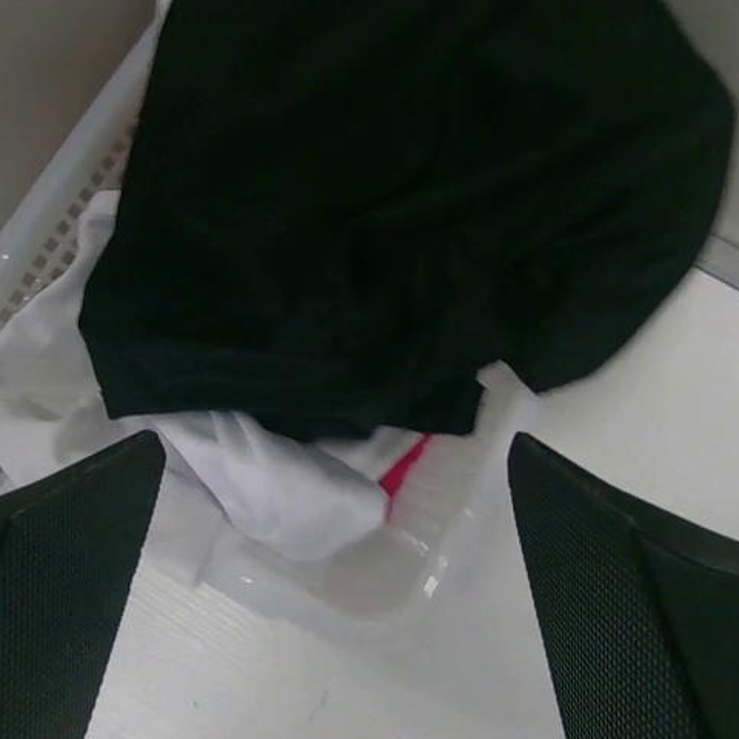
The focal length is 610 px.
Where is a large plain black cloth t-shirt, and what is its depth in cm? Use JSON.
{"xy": [402, 200], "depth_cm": 29.4}
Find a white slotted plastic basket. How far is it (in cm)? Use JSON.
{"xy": [25, 256], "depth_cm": 29.7}
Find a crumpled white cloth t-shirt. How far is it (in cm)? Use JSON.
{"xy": [270, 470], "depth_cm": 26.0}
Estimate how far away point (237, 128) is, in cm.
25.8
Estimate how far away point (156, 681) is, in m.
0.348
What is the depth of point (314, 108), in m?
0.261
